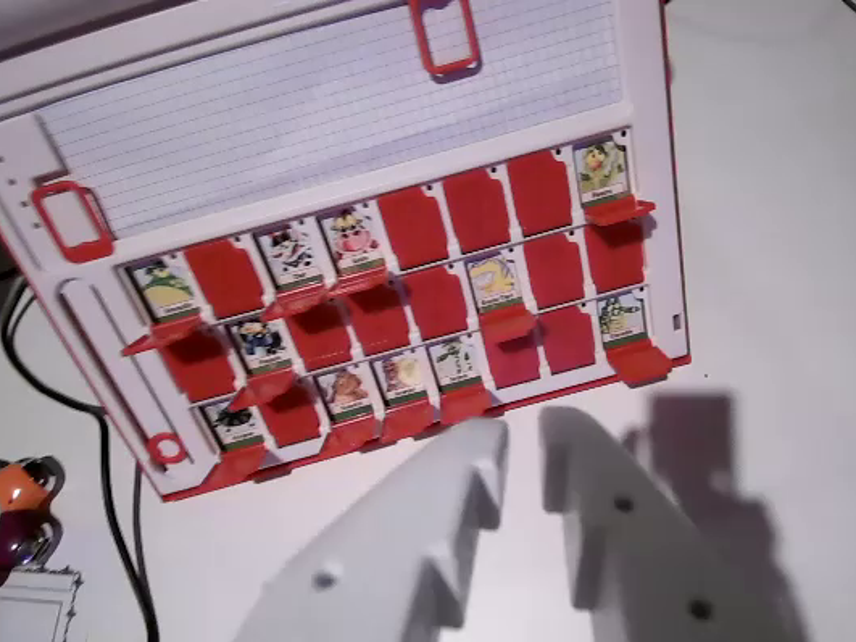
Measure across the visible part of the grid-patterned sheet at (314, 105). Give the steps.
True size ≈ 24.2 cm
Endpoints: (71, 171), (611, 27)
Size in the image = √((611 − 71)² + (171 − 27)²) = 559 px
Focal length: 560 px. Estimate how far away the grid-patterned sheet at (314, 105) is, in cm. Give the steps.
Depth = focal length × true size / size in the image = 560 × 24.2 / 559 = 24.2 cm
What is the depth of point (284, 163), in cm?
25.2
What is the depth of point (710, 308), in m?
0.330
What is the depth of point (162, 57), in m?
0.229
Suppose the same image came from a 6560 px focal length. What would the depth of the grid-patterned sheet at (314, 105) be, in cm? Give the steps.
Depth = focal length × true size / size in the image = 6560 × 24.2 / 559 = 284.0 cm
